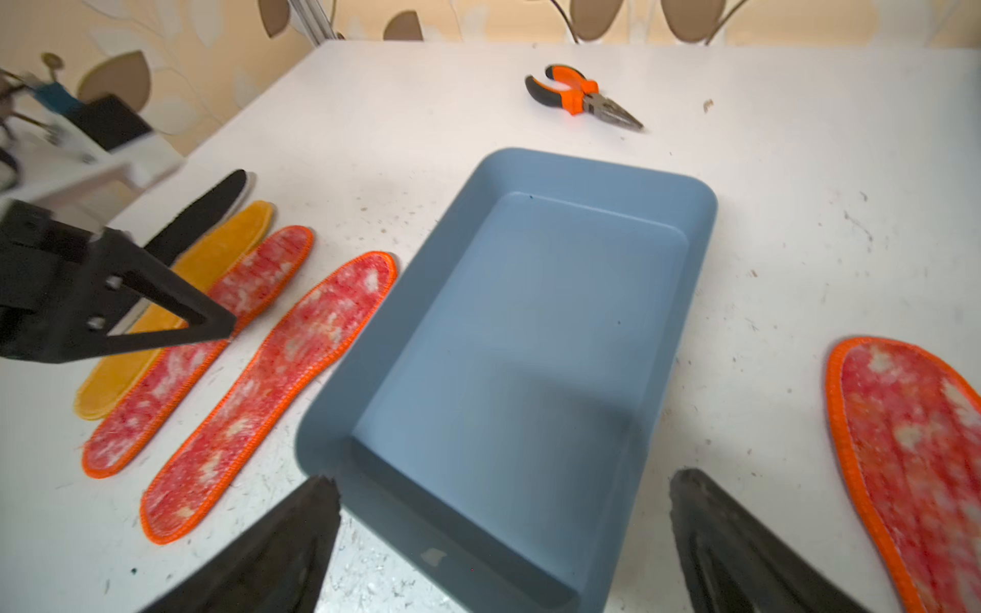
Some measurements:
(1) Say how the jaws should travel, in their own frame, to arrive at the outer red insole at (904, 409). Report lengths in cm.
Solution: 21.2 centimetres to the right, 4.0 centimetres down, 7.6 centimetres forward
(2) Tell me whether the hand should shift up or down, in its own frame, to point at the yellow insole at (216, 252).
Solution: down
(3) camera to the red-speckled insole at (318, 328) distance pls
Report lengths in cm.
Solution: around 28.7 centimetres
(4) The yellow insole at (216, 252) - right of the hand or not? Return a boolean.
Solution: false
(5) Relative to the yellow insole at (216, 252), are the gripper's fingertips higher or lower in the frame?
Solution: lower
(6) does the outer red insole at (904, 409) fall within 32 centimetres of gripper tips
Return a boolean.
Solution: true
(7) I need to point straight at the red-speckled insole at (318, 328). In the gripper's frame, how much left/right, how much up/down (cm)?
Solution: 15.2 centimetres to the left, 6.0 centimetres down
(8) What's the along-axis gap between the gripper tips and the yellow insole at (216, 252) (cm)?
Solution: around 29.0 centimetres
